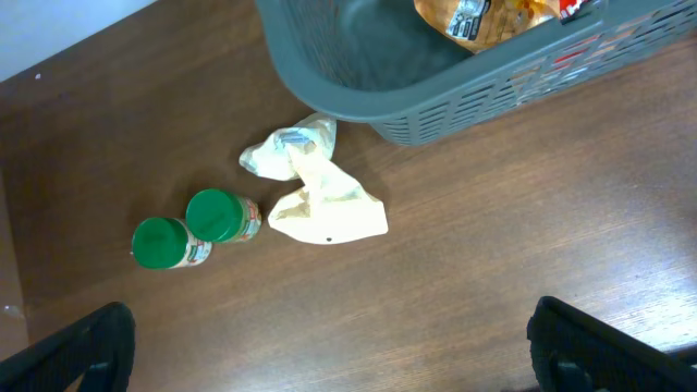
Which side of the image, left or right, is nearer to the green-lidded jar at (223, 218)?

left

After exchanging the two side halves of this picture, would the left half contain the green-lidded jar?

no

